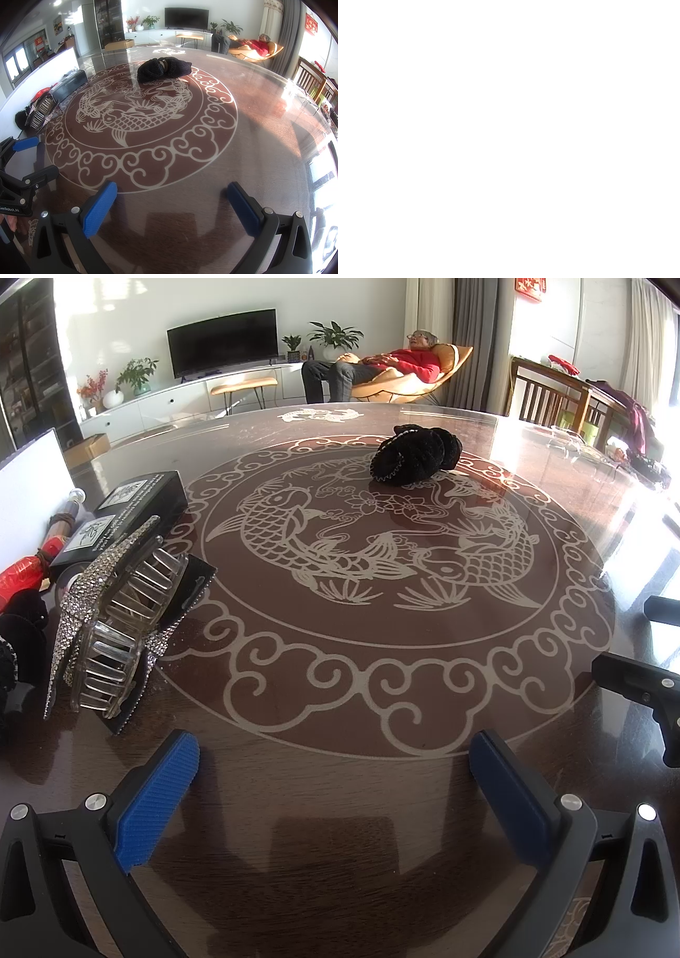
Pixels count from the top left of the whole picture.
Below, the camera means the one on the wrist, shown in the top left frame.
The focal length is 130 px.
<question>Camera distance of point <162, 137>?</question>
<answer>The camera is 5.7 in from point <162, 137>.</answer>
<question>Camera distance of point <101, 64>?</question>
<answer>The camera is 12.6 in from point <101, 64>.</answer>
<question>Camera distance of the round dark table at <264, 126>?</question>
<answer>The camera is 6.3 in from the round dark table at <264, 126>.</answer>
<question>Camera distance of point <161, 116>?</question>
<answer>The camera is 6.5 in from point <161, 116>.</answer>
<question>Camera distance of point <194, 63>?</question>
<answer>The camera is 11.2 in from point <194, 63>.</answer>
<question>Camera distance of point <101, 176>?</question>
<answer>The camera is 4.6 in from point <101, 176>.</answer>
